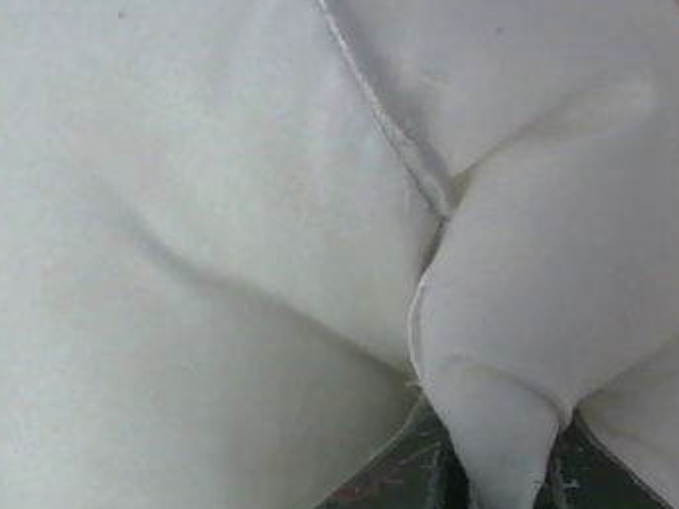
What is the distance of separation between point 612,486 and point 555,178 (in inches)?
1.99

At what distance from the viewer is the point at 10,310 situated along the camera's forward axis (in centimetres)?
14.3

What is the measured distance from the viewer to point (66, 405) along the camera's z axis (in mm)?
138

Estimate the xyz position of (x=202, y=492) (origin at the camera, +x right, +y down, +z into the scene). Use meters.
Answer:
(-0.020, 0.036, 0.135)

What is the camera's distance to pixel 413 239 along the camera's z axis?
0.123 m

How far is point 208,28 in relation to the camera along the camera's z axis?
0.436ft

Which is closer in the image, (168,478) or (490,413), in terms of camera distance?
(490,413)

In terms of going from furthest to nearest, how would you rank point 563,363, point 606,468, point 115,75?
point 115,75, point 563,363, point 606,468

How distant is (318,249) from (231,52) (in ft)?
0.103

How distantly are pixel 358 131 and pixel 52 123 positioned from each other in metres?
0.049

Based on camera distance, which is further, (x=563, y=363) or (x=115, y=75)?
(x=115, y=75)

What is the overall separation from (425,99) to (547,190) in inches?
0.87

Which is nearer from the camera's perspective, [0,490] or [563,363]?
[563,363]

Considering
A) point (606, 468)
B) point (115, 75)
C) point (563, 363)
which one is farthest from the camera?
point (115, 75)

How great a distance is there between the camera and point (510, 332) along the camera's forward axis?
11.6 centimetres

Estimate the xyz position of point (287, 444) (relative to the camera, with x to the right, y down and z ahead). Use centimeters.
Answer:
(-0.7, 2.9, 13.6)

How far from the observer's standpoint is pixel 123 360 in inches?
5.37

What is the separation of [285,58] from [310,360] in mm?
46

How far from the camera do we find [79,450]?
137mm

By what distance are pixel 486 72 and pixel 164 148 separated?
0.049 meters

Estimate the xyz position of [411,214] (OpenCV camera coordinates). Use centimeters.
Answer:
(1.1, -0.6, 12.3)

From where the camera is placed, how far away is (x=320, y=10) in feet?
0.415

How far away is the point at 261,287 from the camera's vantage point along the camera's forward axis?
0.439 feet
